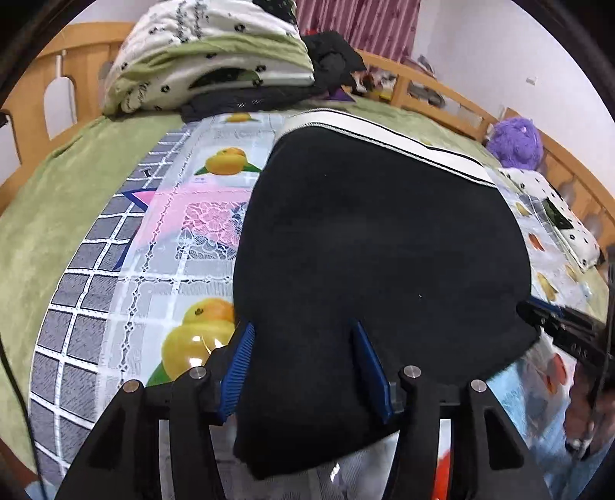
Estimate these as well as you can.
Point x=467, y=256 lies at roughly 17.0cm from the camera.
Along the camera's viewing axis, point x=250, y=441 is 8.7cm out.
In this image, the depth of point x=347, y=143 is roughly 19.0cm.
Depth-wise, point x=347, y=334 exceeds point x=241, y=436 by 3.3cm.
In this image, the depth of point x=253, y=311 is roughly 12.7cm.
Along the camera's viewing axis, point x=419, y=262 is 16.0cm out.
